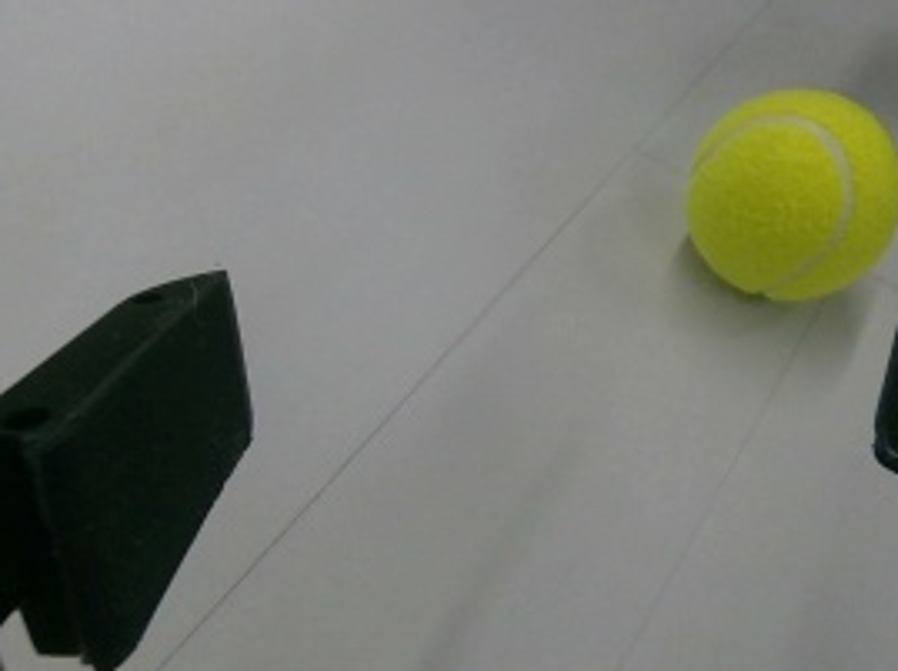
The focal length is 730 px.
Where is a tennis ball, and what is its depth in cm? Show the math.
Location: (796, 195)
Endpoints: (794, 91), (794, 298)
Size in the image = 298 − 91 = 207 px
Actual size ≈ 6.2 cm
Distance = focal length × actual size / size in the image = 730 × 6.2 / 207 = 21.9 cm
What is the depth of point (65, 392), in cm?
6.6
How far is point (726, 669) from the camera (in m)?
0.186
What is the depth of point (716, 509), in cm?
21.0
